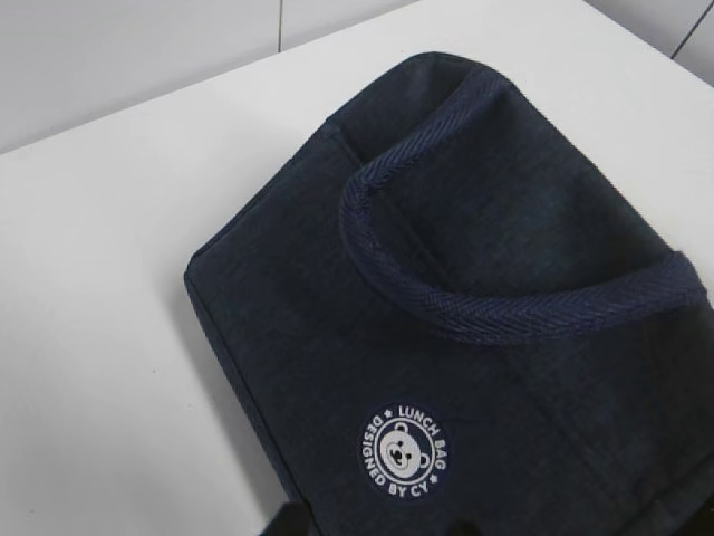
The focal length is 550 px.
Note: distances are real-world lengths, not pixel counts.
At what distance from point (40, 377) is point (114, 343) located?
0.03 m

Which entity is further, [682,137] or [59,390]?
[682,137]

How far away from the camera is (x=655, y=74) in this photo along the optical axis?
0.44 m

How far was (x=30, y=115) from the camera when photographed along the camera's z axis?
0.31 m

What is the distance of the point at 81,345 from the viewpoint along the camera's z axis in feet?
0.82

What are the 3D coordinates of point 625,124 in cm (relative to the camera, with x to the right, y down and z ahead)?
(19.7, -9.6, 41.1)

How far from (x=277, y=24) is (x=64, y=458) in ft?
1.00

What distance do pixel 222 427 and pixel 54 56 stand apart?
0.702ft

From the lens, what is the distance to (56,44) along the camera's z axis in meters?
0.29

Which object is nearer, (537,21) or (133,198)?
(133,198)

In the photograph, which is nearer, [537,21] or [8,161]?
[8,161]

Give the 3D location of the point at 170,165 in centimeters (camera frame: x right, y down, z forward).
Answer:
(-10.7, -4.9, 31.0)

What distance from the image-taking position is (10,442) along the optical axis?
225 millimetres

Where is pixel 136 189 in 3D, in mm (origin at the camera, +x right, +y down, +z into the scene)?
(-121, -35, 298)

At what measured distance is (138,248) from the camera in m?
0.28

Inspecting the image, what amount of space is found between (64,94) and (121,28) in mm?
50

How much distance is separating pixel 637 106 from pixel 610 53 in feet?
0.17

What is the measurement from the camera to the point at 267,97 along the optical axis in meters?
0.35

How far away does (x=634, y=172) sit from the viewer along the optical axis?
15.63 inches

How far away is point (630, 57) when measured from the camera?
0.44m

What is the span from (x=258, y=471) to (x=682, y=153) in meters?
0.37
